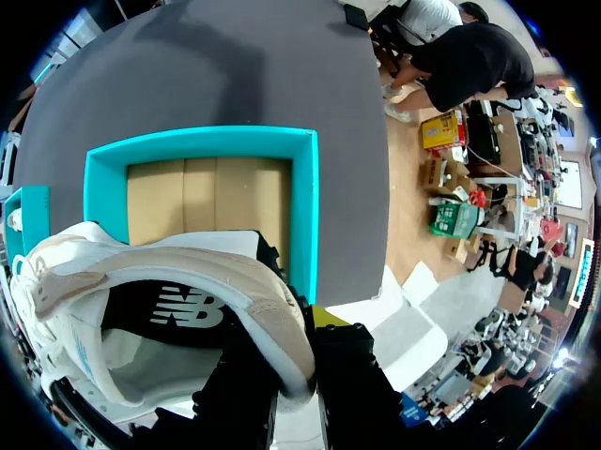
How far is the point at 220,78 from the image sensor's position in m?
0.314

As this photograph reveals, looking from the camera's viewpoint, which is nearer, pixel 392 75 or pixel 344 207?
pixel 344 207

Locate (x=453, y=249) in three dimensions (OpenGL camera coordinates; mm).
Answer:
(1440, -188, -1438)

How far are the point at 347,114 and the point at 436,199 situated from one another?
1363 millimetres

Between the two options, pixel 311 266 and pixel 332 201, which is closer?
pixel 311 266

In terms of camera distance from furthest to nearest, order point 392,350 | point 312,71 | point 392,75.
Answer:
point 392,75
point 392,350
point 312,71

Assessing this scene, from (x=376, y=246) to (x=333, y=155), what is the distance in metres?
0.233

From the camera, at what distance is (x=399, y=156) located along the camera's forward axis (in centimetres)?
128.8

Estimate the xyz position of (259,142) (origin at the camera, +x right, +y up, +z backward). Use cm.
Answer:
(-5.8, 12.9, -27.2)

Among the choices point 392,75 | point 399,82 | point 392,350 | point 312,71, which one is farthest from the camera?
point 392,75

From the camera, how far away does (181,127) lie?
315 mm

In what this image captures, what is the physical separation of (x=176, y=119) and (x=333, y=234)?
42.3 centimetres

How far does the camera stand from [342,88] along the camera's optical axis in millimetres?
378

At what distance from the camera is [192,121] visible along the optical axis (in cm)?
31.8

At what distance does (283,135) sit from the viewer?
241 millimetres

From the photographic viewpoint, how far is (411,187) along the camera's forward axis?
4.422ft

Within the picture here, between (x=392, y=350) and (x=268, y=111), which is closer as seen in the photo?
(x=268, y=111)

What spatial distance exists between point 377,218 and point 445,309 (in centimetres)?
225.0

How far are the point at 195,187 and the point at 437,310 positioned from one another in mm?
2414

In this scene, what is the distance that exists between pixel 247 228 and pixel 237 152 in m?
0.143

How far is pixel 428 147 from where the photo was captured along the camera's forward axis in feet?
4.188

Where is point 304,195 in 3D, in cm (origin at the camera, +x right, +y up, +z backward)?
(0.9, 5.0, -28.9)

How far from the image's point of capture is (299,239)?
0.328 metres
